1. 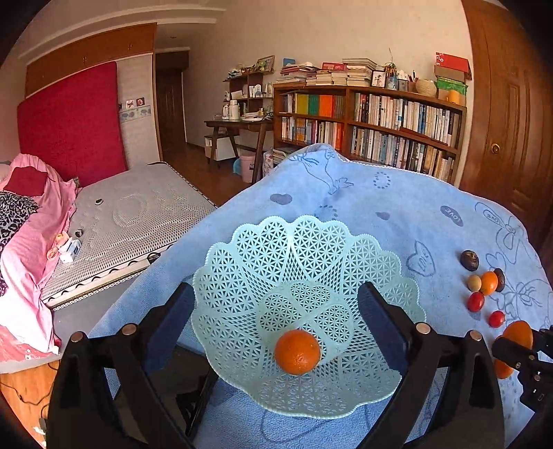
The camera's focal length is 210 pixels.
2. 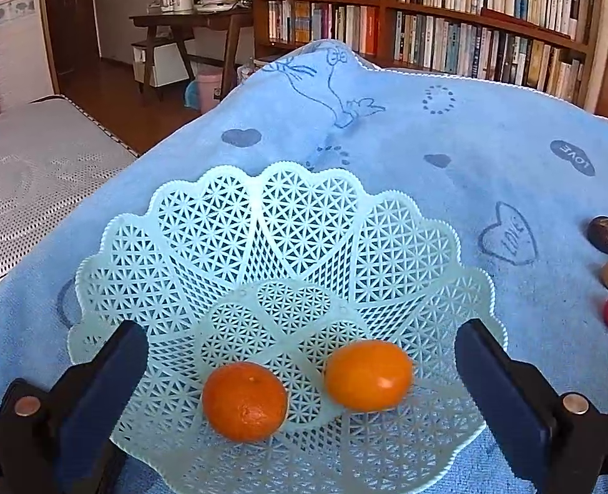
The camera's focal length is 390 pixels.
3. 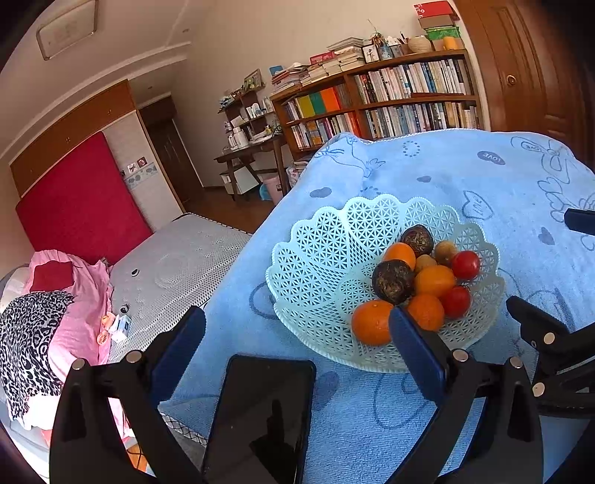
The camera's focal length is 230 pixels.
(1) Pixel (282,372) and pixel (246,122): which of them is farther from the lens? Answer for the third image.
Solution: Pixel (246,122)
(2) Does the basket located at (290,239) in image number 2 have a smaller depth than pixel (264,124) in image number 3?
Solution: Yes
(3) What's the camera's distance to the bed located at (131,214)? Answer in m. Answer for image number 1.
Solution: 1.09 m
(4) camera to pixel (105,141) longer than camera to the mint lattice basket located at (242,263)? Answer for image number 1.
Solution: Yes
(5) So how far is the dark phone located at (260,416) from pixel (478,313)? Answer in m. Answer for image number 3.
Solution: 0.19 m
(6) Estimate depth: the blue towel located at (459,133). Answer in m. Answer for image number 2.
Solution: 0.44 m
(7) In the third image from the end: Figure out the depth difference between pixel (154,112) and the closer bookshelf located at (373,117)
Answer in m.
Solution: 1.48 m
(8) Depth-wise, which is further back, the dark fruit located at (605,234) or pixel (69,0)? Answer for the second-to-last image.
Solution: Pixel (69,0)
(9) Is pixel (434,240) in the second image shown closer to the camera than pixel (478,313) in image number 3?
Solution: No
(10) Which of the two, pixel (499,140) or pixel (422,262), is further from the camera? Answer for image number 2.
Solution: Pixel (499,140)
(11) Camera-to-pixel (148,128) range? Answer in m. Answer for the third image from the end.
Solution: 2.74 m
